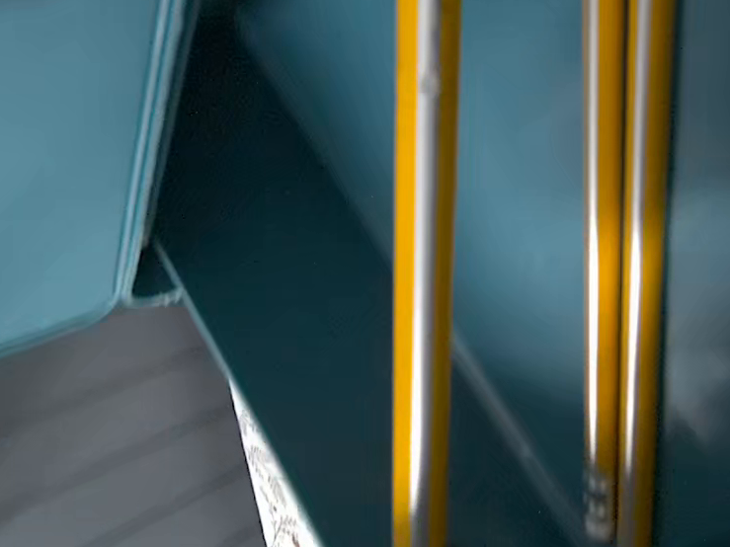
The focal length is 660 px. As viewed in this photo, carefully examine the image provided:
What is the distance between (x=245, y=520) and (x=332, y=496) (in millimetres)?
524

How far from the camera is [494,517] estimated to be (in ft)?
0.529

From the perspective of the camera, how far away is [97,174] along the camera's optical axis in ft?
0.386

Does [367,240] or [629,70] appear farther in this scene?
[367,240]

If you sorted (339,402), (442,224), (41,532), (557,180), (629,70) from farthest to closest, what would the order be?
(41,532) → (339,402) → (557,180) → (629,70) → (442,224)

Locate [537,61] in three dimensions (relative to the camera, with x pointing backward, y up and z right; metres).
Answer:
(-0.130, 0.040, 0.035)

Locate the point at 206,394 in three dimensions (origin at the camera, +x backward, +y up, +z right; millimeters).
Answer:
(-609, -97, -136)

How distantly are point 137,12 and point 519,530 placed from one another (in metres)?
0.133

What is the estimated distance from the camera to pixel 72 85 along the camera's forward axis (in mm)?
98

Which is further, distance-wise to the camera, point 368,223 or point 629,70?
point 368,223

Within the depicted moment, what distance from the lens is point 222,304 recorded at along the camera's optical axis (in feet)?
0.537

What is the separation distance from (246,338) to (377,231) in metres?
0.049

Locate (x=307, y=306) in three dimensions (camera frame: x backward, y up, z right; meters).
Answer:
(-0.173, -0.007, -0.014)

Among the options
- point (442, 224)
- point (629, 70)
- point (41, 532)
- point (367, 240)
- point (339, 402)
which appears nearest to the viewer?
point (442, 224)

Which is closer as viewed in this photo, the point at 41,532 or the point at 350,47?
the point at 350,47

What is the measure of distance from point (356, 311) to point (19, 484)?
0.458m

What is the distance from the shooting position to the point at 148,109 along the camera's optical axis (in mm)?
110

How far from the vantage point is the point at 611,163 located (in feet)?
0.396

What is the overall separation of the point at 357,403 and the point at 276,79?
9.8 cm

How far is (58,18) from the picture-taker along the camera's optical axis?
87 millimetres

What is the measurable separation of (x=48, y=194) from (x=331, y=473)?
7.9 centimetres

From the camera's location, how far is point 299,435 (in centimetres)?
15.4

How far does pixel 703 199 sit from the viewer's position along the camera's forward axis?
0.370 ft
